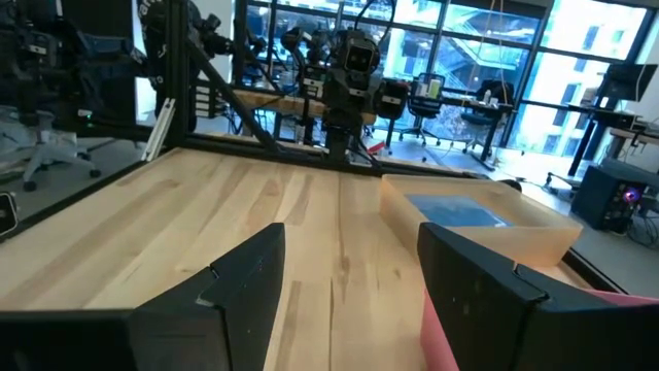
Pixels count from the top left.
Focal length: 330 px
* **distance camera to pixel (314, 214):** 532 millimetres
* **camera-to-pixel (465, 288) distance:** 84 millimetres
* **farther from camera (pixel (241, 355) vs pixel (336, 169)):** pixel (336, 169)
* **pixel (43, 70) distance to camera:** 676 millimetres
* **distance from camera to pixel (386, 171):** 754 millimetres
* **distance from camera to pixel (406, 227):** 474 millimetres
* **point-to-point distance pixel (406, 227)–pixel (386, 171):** 295 millimetres
